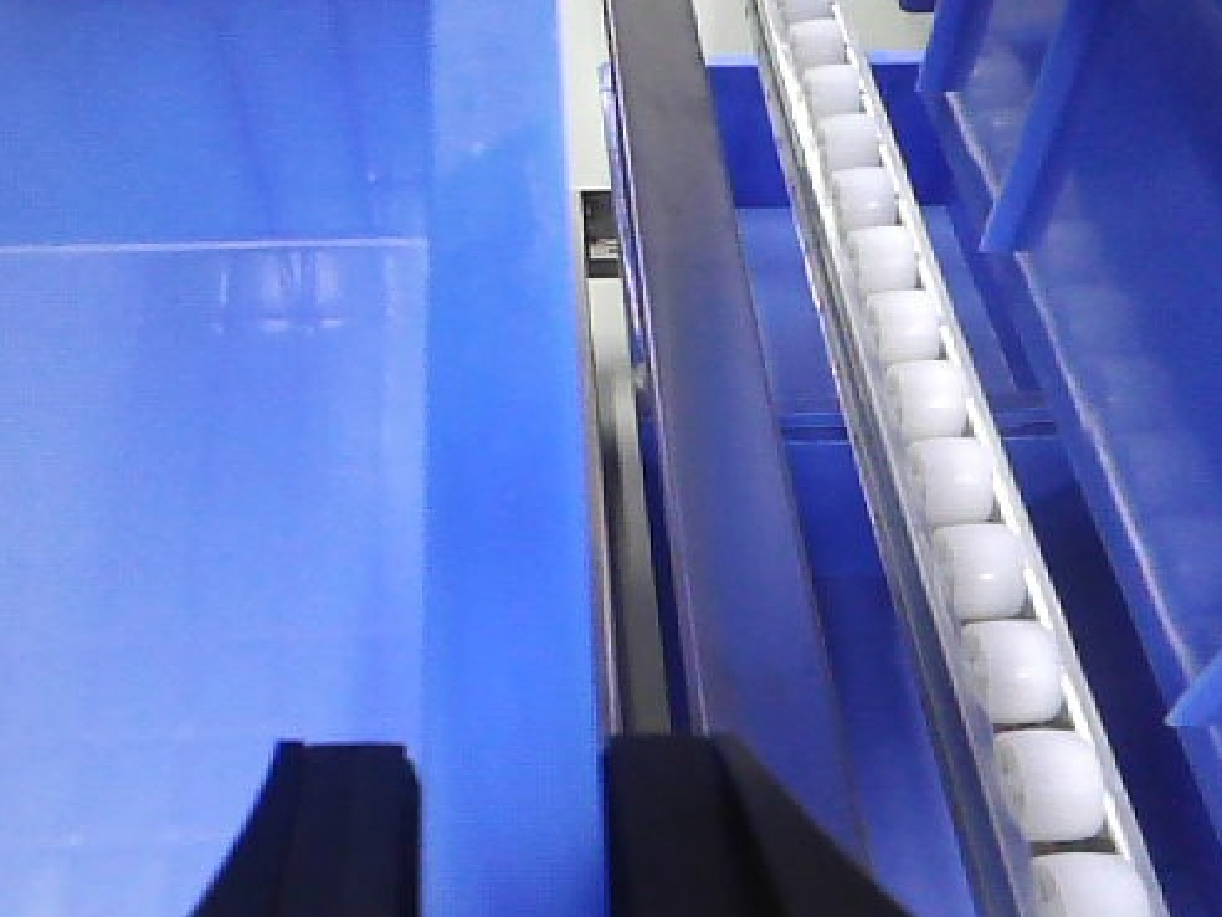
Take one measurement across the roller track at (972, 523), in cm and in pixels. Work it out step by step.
True size ≈ 4.9 cm
Edges: (885, 554), (1021, 506)
Apparent size = sqrt((1021 - 885)^2 + (554 - 506)^2) = 144 px
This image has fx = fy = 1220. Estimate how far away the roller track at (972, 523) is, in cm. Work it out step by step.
Depth = focal length * true size / apparent size = 1220 * 4.9 / 144 = 41.5 cm
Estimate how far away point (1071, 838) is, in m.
0.340
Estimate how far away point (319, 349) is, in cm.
31.0
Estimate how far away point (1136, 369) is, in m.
0.389
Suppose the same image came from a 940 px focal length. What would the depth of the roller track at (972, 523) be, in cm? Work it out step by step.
Depth = focal length * true size / apparent size = 940 * 4.9 / 144 = 32.0 cm
